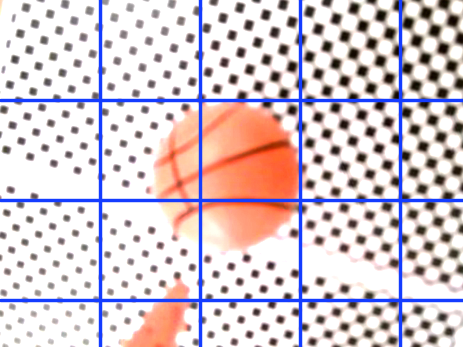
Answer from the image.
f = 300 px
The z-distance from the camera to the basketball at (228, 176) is 9 cm.
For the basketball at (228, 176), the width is 5 cm.
